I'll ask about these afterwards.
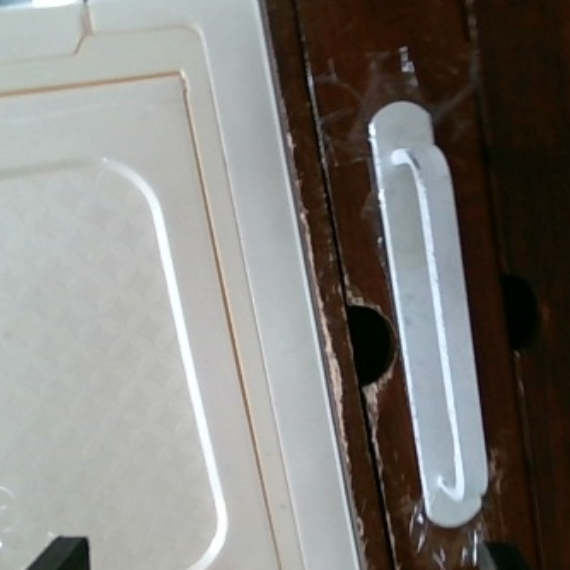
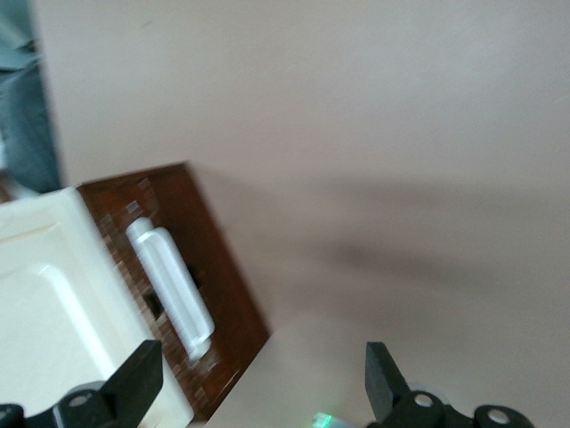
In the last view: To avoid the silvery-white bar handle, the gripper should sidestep right.
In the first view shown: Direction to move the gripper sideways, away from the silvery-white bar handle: left.
